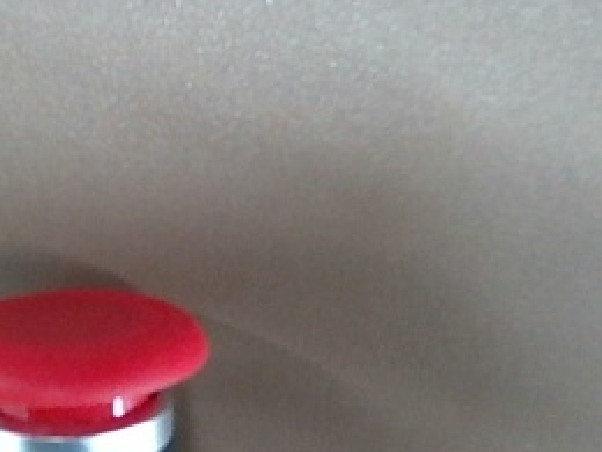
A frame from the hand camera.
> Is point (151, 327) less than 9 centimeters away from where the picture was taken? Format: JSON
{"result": false}
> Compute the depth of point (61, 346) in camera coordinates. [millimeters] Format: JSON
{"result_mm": 115}
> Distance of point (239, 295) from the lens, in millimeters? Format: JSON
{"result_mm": 140}
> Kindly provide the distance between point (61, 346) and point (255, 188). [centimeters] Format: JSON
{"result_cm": 4.0}
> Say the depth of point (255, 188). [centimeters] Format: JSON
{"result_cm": 13.8}
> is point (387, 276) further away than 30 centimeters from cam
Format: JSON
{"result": false}
